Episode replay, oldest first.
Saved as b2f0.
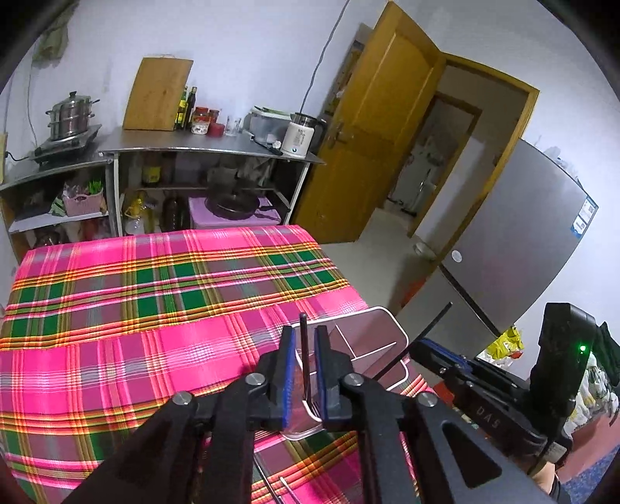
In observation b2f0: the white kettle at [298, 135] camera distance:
109.6 centimeters.
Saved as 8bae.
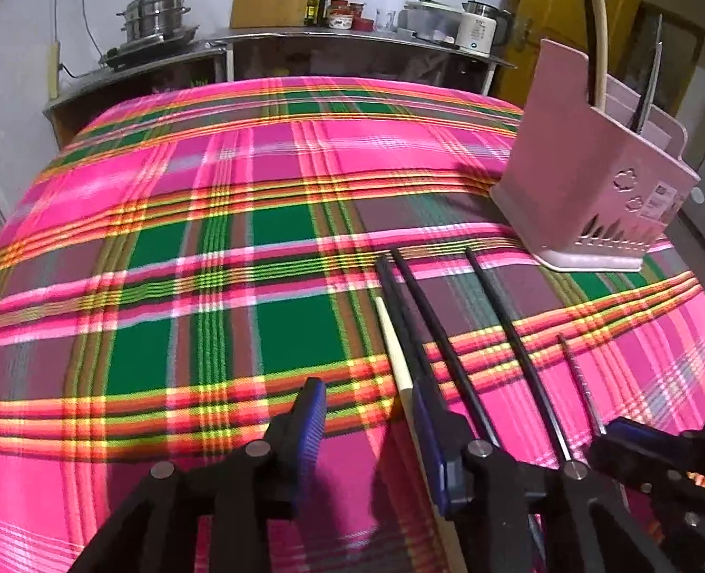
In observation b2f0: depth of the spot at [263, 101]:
123.3 centimeters.
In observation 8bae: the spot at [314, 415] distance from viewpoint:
9.5 centimeters.
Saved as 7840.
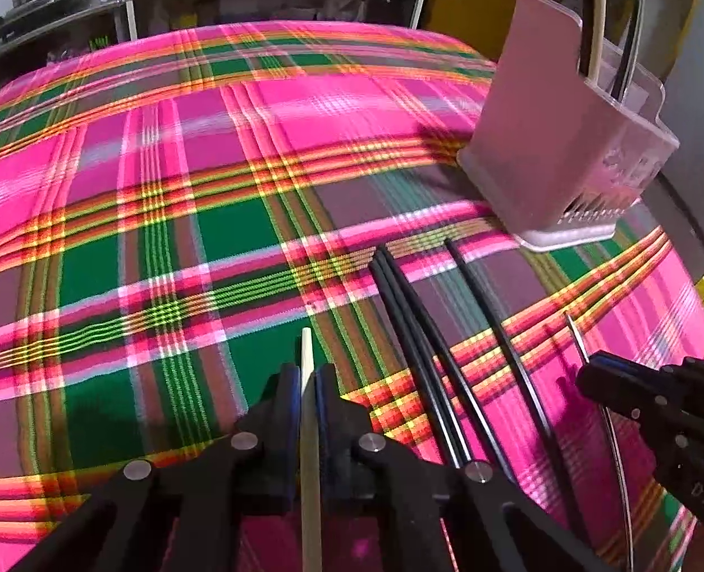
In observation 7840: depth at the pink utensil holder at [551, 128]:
15.7 centimeters.
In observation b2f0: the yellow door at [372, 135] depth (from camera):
142.6 centimeters.
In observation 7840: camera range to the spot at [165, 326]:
13.0 centimeters.
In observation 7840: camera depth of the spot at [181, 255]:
15.0 centimeters.
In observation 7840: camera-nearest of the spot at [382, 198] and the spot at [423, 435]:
The spot at [423, 435].
